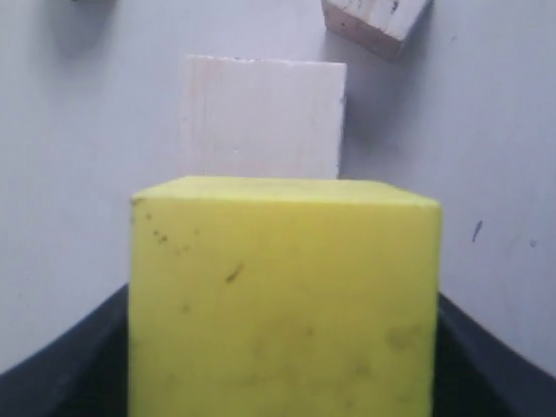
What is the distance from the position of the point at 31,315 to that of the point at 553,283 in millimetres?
335

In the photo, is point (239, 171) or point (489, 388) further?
point (239, 171)

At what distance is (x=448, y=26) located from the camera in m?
0.295

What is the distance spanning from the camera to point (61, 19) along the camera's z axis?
1.081 feet

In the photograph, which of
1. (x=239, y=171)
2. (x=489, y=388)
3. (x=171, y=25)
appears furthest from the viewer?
(x=171, y=25)

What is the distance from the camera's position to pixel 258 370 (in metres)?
0.088

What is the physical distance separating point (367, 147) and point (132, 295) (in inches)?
9.35

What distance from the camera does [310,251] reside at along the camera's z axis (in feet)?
0.285

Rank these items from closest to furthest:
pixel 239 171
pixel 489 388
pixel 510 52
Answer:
pixel 489 388
pixel 239 171
pixel 510 52

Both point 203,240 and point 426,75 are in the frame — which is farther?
point 426,75

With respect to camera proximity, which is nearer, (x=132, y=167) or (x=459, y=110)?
(x=459, y=110)

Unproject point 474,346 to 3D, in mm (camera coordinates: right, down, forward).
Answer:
(35, 24, 89)

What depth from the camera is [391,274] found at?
3.46 inches

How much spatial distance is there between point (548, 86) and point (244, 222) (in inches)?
10.65

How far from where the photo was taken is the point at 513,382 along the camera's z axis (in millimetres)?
78

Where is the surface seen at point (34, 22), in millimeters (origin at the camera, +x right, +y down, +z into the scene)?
(-164, -126, 332)

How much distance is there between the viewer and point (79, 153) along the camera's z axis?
0.333 m

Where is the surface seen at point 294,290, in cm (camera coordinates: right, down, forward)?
(0.3, 1.4, 8.7)

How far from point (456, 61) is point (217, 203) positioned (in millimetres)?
255

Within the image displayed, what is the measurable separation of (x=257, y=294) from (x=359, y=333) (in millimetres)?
19

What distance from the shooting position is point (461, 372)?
87mm

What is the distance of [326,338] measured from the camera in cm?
8.8

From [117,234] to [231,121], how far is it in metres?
0.141
